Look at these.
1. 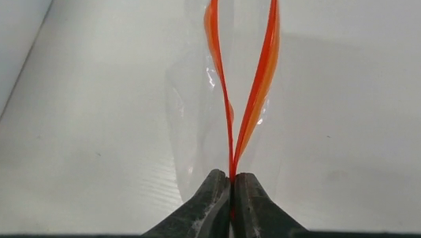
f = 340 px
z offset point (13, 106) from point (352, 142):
12.6 centimetres
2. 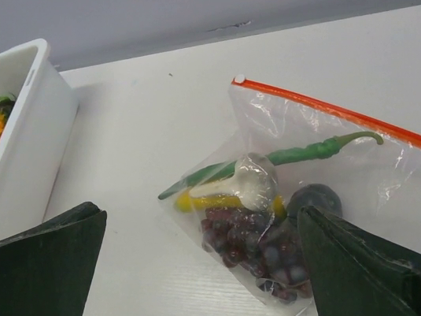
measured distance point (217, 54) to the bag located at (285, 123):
27.1 centimetres
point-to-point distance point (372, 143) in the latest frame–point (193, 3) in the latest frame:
44.8 centimetres
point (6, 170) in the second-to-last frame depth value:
43.1 centimetres
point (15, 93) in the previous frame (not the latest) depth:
47.4 centimetres
